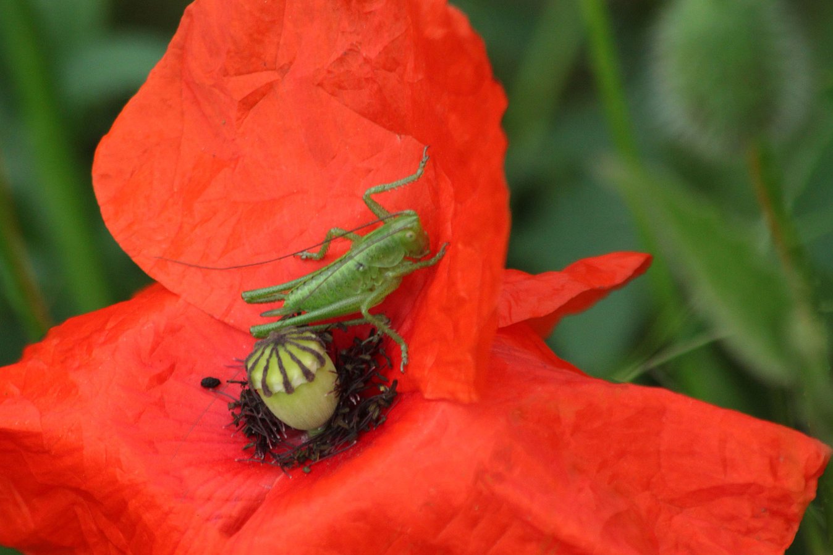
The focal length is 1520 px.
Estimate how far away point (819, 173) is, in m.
0.153
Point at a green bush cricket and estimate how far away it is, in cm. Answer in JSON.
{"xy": [355, 272], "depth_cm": 14.3}
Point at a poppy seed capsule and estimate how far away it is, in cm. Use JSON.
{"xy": [295, 378], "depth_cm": 13.9}
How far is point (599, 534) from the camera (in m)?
0.124
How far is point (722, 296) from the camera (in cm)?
9.5
